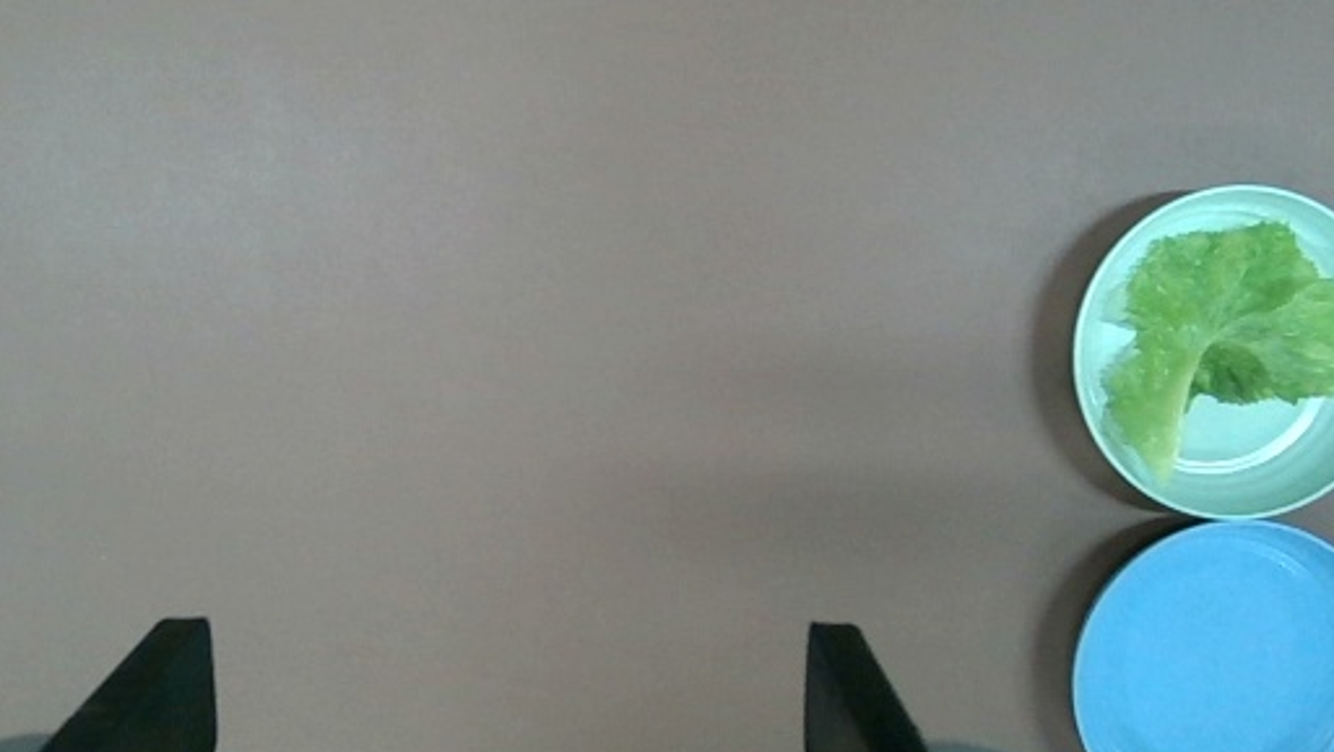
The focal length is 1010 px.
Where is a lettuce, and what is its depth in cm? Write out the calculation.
Location: (1228, 329)
Edge pixels: (1106, 385), (1328, 276)
Apparent size = √((1328 - 1106)² + (385 - 276)²) = 247 px
True size ≈ 14.6 cm
Distance = focal length × true size / apparent size = 1010 × 14.6 / 247 = 59.7 cm
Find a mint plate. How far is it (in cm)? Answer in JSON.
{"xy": [1103, 420], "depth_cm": 59.9}
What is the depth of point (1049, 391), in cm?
61.7
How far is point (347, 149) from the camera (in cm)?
60.5
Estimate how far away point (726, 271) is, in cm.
61.1
